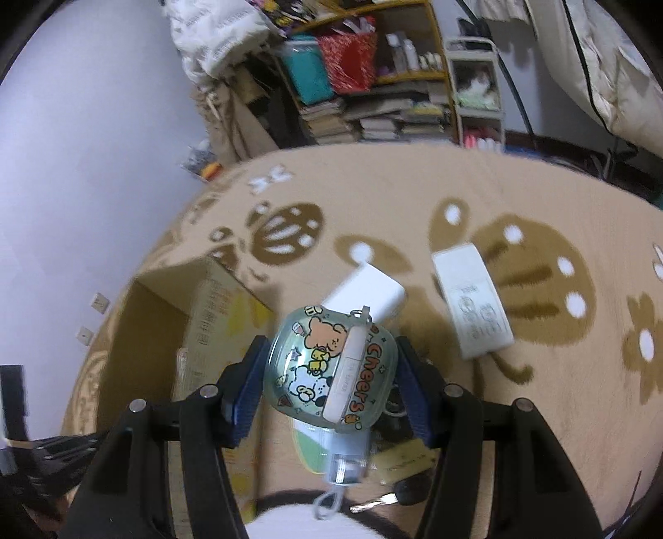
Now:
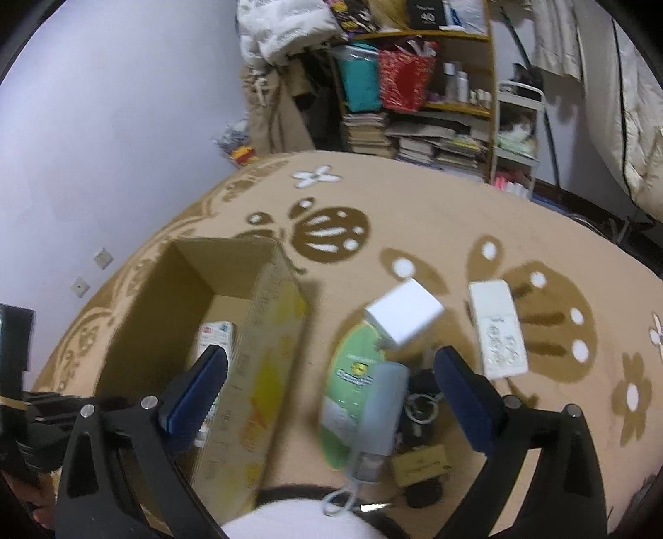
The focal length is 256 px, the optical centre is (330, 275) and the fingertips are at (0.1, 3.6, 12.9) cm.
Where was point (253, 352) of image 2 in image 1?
[207, 369]
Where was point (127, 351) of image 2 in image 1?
[116, 388]
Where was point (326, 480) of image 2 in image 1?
[313, 484]
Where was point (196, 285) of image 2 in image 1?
[167, 313]
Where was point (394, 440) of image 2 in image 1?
[370, 438]
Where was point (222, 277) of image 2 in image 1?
[186, 300]
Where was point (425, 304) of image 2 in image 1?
[383, 287]
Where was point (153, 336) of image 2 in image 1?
[137, 369]
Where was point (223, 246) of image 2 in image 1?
[173, 273]
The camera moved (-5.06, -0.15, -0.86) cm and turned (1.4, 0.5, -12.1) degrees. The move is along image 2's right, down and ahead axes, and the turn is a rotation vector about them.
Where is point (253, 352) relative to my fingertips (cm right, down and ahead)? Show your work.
Match in image 1: (207, 369)
Lens distortion: too large to triangulate
Depth ≈ 16.8 cm
Right of the camera ≈ -5.4 cm
Down from the camera ≈ 5.4 cm
From the fingertips = (right, down, depth) − fingertips = (-5.4, 5.4, 16.8) − (0.1, 3.6, 12.9) = (-5.5, 1.8, 3.9) cm
Is that point where the fingertips would close? no
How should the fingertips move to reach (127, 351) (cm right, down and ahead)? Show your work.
Match in image 1: (116, 388)
Lens distortion: too large to triangulate
Depth ≈ 18.2 cm
Right of the camera ≈ -19.6 cm
Down from the camera ≈ 7.4 cm
From the fingertips = (right, down, depth) − fingertips = (-19.6, 7.4, 18.2) − (0.1, 3.6, 12.9) = (-19.7, 3.8, 5.3) cm
Is that point where the fingertips would close? no
